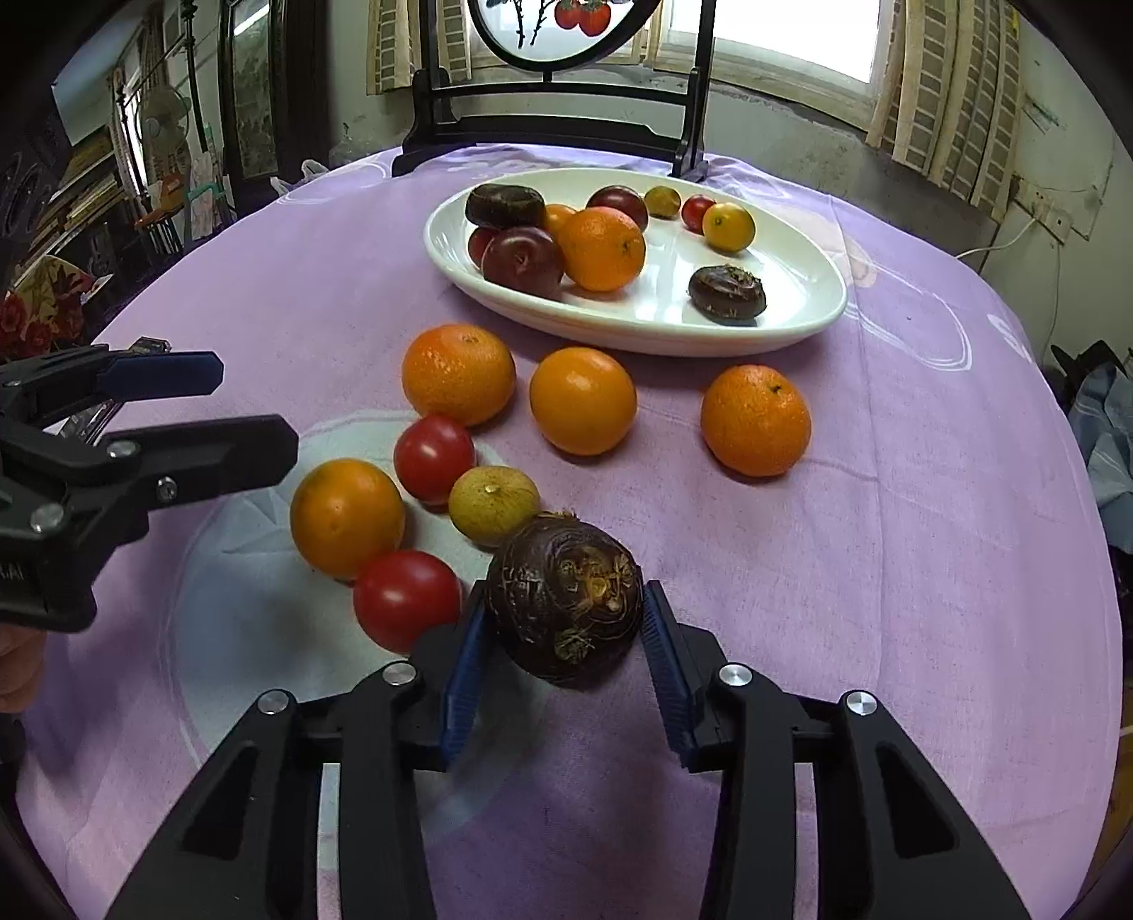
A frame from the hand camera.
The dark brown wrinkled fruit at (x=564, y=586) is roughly 4 centimetres across.
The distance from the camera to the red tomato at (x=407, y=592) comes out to 10 centimetres.
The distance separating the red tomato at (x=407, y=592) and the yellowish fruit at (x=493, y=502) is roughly 4 centimetres.
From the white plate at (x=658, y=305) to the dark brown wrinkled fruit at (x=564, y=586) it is 17 centimetres.
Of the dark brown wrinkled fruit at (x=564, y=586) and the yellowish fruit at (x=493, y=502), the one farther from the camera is the yellowish fruit.
